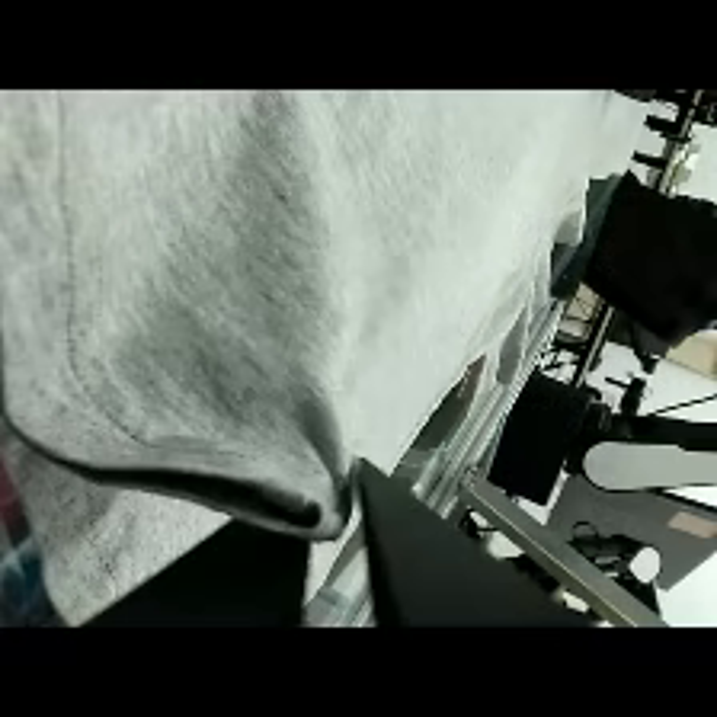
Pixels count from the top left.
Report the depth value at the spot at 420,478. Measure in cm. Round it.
57 centimeters

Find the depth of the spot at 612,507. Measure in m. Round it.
1.75 meters

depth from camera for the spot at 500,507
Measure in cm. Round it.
67 centimeters

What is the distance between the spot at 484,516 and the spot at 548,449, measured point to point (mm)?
167 millimeters

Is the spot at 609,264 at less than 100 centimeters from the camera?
No

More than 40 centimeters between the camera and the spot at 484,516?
Yes

